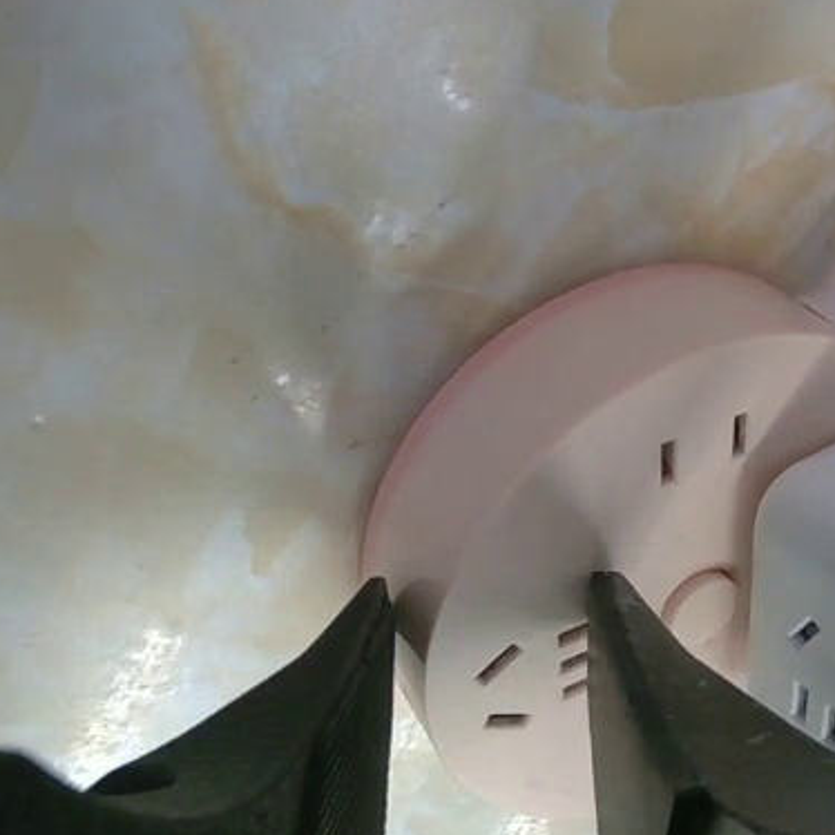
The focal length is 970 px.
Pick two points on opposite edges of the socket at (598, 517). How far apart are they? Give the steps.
Actual size ~ 9.2 cm
Edge pixels: (448, 763), (747, 274)
Size in the image = sqrt((747 - 448)**2 + (763 - 274)**2) = 573 px
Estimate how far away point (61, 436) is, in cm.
13.3
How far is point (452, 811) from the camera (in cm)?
22.3
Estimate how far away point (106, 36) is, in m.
0.108
